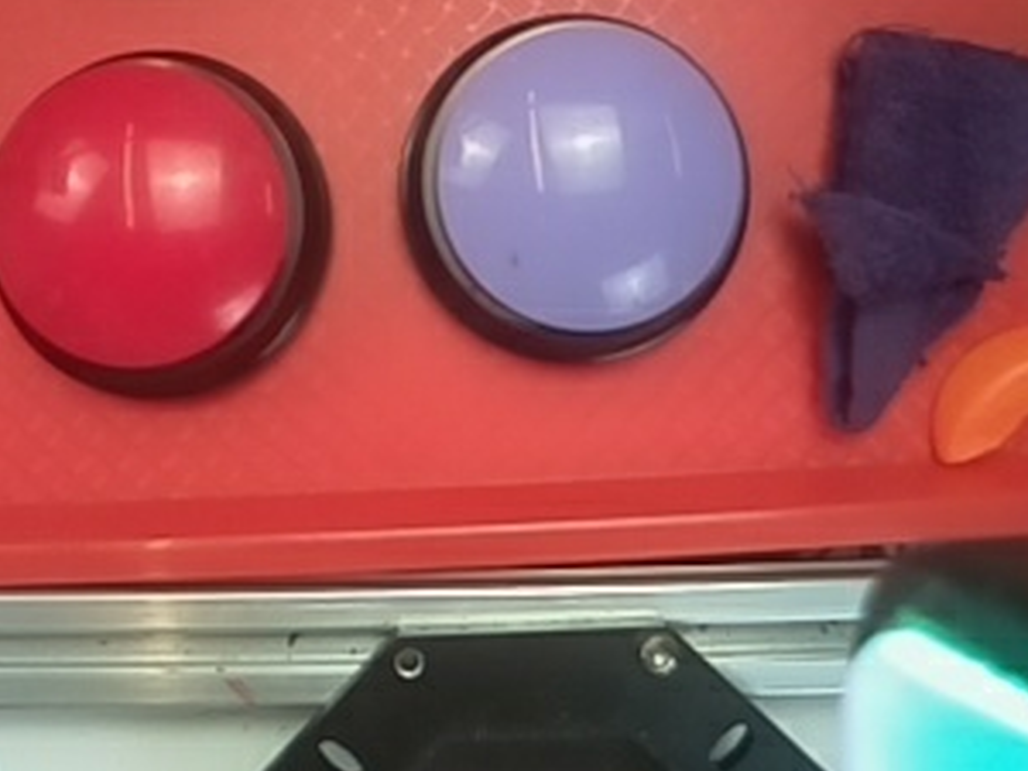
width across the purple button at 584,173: 8 centimeters
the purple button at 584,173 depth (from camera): 27 centimeters
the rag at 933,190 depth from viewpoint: 28 centimeters
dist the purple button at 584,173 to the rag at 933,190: 9 centimeters
